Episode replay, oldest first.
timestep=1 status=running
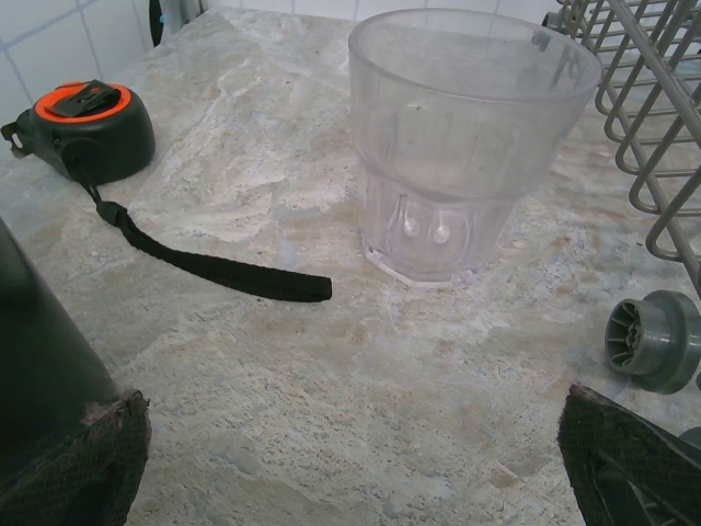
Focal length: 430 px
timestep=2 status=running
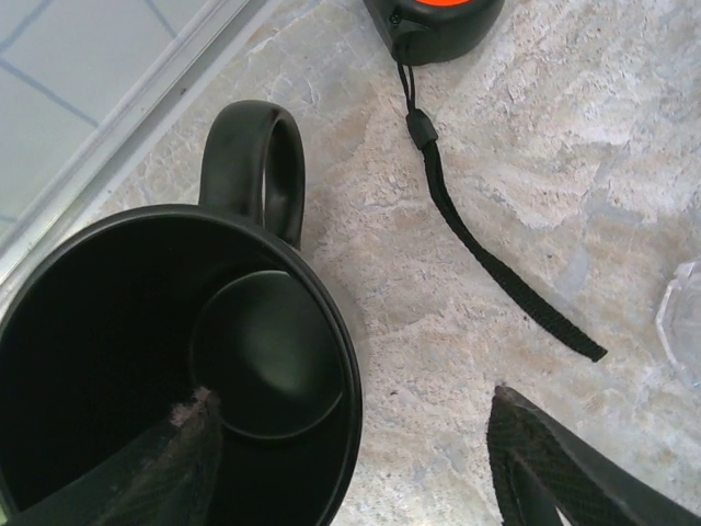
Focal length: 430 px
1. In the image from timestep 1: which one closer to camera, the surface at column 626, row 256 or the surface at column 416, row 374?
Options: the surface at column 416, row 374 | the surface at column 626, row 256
the surface at column 416, row 374
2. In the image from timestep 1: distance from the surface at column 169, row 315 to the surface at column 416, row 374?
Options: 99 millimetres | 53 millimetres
99 millimetres
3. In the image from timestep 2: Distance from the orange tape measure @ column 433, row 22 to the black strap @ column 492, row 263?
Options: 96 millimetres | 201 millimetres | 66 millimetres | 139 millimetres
96 millimetres
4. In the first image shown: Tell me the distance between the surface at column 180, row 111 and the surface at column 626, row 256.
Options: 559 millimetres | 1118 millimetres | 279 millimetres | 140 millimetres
279 millimetres
